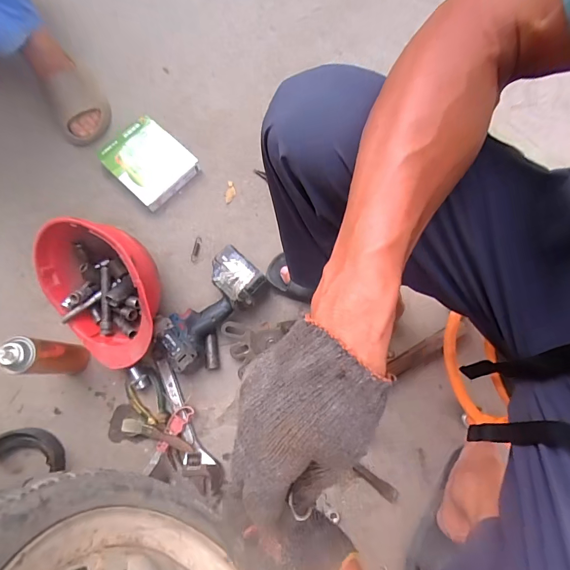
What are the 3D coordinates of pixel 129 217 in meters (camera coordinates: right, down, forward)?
(-0.335, -0.146, 0.804)

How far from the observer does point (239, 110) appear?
89.7cm

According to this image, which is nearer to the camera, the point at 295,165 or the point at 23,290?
the point at 295,165

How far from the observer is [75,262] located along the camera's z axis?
0.731 meters

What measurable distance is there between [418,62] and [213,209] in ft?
2.003

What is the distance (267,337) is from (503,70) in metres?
0.519

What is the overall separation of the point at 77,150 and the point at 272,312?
56.7 centimetres

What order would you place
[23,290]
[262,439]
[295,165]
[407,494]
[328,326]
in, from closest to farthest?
[262,439], [328,326], [295,165], [407,494], [23,290]

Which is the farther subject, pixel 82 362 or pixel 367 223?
pixel 82 362

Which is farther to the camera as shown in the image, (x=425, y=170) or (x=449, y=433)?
(x=449, y=433)

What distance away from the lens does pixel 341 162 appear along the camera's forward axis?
32.7 cm

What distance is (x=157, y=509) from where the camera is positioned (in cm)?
47.3

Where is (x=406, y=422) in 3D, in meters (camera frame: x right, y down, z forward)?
(0.239, 0.271, 0.734)

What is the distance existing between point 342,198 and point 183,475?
608 millimetres

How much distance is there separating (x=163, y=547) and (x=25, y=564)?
0.611 feet

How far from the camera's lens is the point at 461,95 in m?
0.261

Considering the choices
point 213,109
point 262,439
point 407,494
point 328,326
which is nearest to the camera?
point 262,439

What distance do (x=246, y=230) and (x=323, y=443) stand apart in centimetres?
64.1

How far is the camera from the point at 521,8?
0.816ft

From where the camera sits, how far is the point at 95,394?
73.4 centimetres

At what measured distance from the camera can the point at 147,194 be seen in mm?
817

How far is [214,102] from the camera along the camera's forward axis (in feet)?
3.003

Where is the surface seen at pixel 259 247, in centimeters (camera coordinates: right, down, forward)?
(-5.6, -8.4, 83.5)
